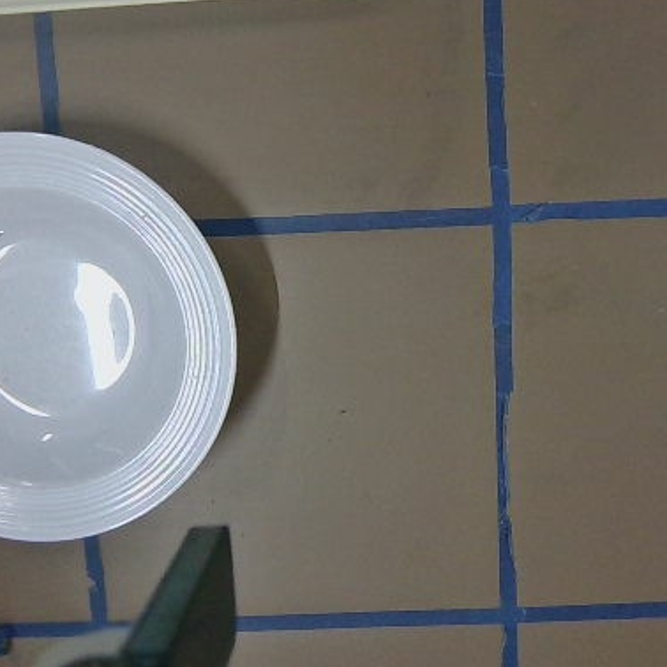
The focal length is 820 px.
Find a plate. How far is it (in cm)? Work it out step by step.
Location: (202, 332)
Endpoints: (42, 134), (42, 540)
Apparent size = 540 - 134 = 406 px
Physical size ≈ 22.4 cm
Depth = focal length * physical size / apparent size = 820 * 22.4 / 406 = 45.2 cm
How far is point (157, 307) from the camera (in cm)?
45.0
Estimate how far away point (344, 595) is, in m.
0.489
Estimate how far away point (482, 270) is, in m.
0.459
